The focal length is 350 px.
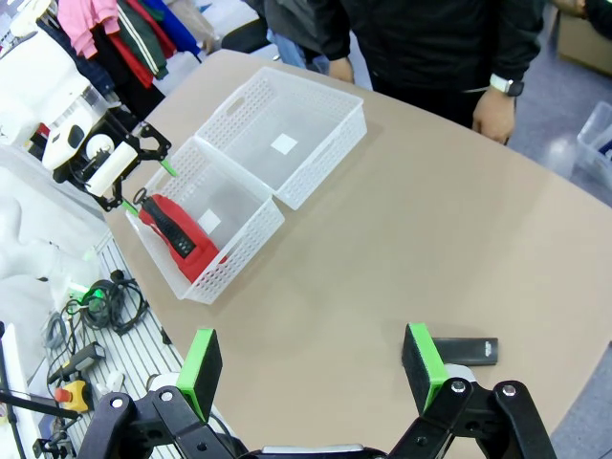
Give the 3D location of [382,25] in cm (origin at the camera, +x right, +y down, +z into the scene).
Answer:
(14.2, -39.7, 56.5)

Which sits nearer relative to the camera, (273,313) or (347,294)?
(347,294)

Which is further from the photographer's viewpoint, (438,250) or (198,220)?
(198,220)

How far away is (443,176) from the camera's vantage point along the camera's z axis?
49.7cm

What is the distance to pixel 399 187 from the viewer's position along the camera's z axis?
0.518m

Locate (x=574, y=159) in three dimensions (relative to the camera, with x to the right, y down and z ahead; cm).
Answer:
(126.2, -35.9, 126.9)

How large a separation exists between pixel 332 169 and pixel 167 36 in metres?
1.752

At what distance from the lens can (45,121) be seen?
1.183 feet

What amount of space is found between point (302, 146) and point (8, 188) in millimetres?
1729

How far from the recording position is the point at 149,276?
65.0 cm

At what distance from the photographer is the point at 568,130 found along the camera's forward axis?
132.9 centimetres

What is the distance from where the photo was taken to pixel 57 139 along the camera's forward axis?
359 mm

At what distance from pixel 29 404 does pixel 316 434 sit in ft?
2.121

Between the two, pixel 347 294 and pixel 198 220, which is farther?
pixel 198 220

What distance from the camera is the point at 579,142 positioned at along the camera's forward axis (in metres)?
1.175

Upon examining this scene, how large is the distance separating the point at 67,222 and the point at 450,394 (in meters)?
2.183

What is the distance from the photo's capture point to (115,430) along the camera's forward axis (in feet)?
0.246
